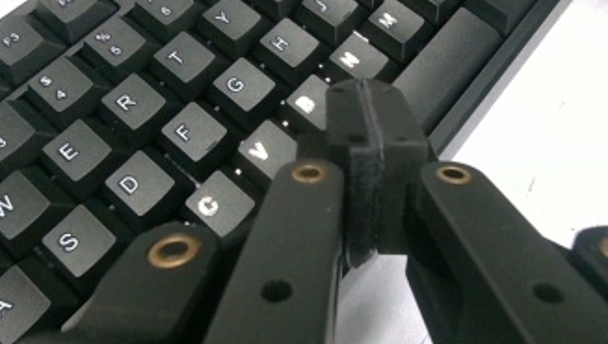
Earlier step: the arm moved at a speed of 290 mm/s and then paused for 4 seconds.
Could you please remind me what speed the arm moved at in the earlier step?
290 mm/s
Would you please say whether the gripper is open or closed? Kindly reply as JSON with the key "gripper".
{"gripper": "closed"}
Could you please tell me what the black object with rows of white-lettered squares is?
A computer keyboard
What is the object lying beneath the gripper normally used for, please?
Typing text
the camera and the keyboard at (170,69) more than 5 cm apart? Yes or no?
yes
